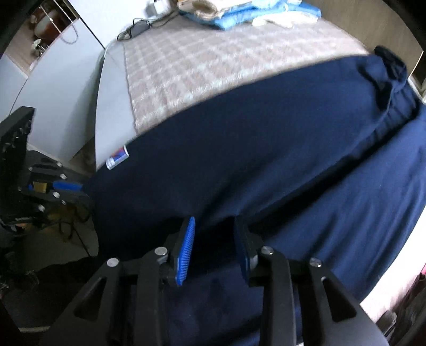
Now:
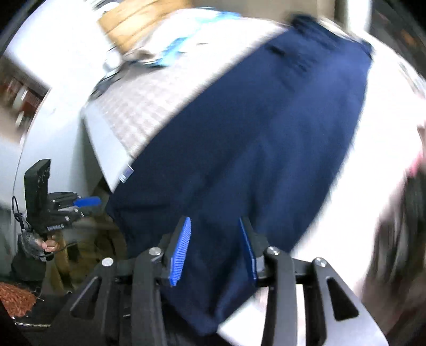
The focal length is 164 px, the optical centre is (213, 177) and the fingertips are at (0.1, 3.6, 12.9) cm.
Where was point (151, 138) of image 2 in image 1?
[170, 113]
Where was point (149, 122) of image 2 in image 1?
[178, 88]
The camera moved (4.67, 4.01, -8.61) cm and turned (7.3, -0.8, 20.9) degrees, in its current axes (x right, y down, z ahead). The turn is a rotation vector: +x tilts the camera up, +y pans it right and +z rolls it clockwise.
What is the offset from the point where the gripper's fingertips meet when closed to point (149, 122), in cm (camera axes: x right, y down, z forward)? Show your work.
Same point in image 1: (178, 88)
Lens distortion: too large to triangulate
Depth ≈ 29.5 cm
Right of the camera ≈ -12.6 cm
Down from the camera ≈ -11.1 cm
Offset = (right, down, depth) - fingertips = (-12.6, -11.1, 29.5) - (0.1, 3.6, 12.9) = (-12.7, -14.7, 16.6) cm
Would closing now pinch that exact spot? no
